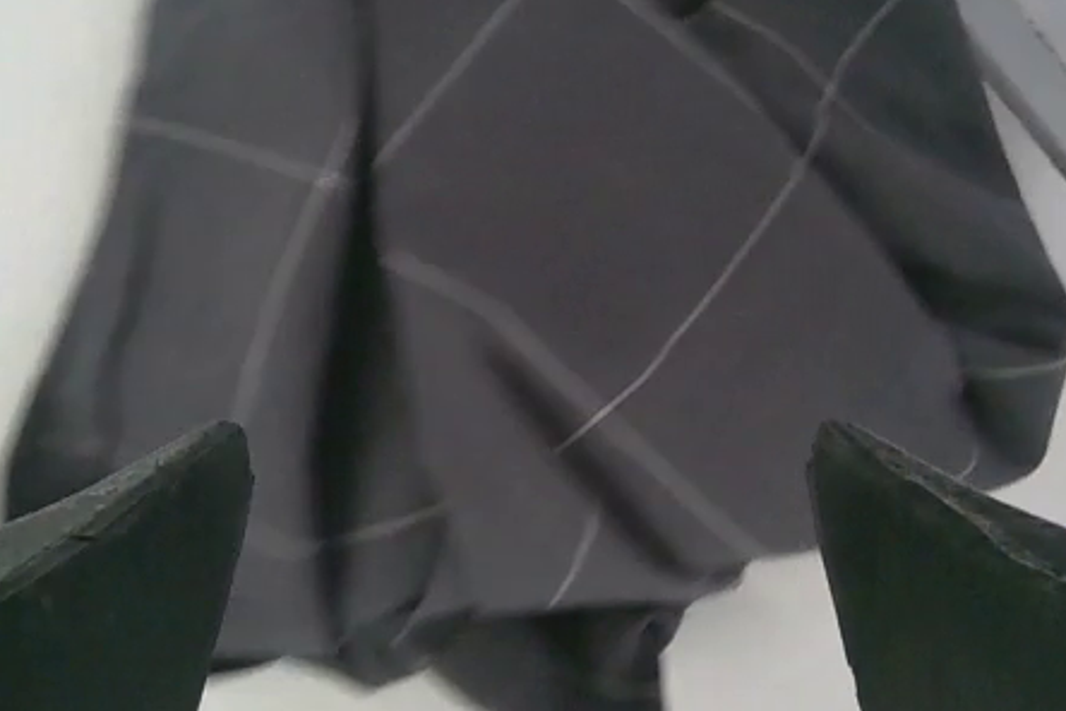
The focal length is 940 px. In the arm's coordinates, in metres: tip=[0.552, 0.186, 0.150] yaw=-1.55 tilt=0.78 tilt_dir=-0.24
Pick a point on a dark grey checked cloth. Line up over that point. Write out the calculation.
Dark grey checked cloth: at (526, 248)
Where the gripper would land: (447, 355)
Gap right in the image ≈ 0.022 m
Gap up in the image ≈ 0.025 m
Image right, in the arm's axes = (cos(yaw), sin(yaw)) = (cos(-1.55), sin(-1.55)) = (0.021, -1.000)
Image up, in the arm's axes = (-sin(yaw), cos(yaw)) = (1.000, 0.021)
Move = gap right * image right + gap up * image up = 0.022 * (0.021, -1.000) + 0.025 * (1.000, 0.021) = (0.025, -0.021) m
Target = tip + move = (0.552, 0.186) + (0.025, -0.021) = (0.577, 0.165) m
Distance to move = sqrt(0.025^2 + (-0.021)^2) = 0.033 m
Lined up to begin with (within 0.02 m)? 0.033 >= 0.02, so no
